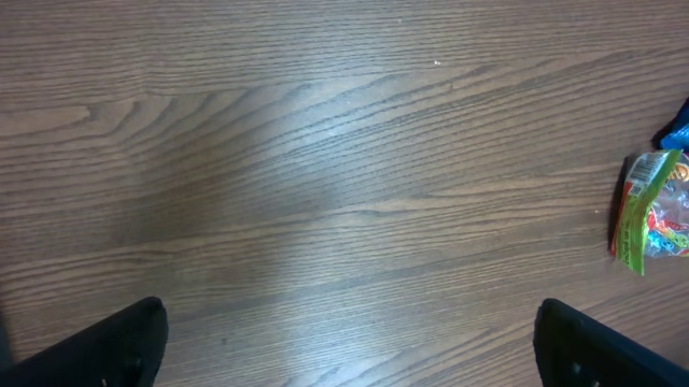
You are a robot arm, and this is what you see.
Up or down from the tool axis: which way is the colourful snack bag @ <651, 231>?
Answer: It's down.
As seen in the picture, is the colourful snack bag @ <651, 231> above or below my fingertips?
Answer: In the picture, the colourful snack bag @ <651, 231> is above the fingertips.
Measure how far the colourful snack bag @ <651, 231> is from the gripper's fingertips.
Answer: It's 44.6 cm.
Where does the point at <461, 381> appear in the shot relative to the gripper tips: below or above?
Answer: The point at <461, 381> appears below the gripper tips in the shot.
